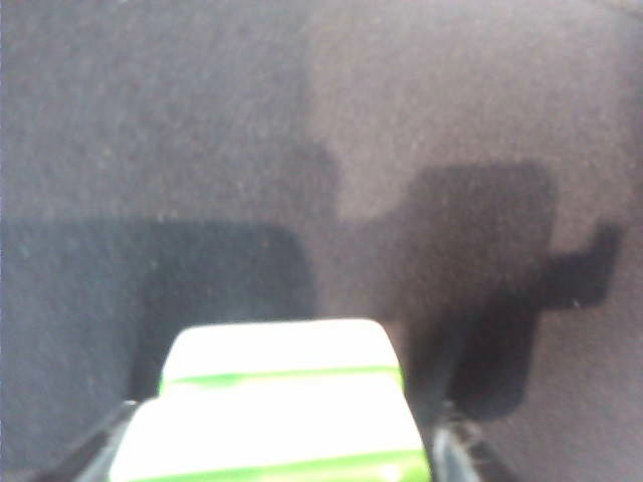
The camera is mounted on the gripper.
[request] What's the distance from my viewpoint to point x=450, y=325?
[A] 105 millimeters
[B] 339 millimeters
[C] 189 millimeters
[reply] A
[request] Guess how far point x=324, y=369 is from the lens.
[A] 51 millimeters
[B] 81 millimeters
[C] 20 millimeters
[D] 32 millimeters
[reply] B
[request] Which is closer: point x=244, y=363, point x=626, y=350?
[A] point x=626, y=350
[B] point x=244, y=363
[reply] B
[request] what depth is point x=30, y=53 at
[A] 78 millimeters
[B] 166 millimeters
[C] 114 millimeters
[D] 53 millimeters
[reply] A
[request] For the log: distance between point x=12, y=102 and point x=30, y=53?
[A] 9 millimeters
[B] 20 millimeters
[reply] A
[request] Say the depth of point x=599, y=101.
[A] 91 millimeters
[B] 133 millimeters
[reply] A
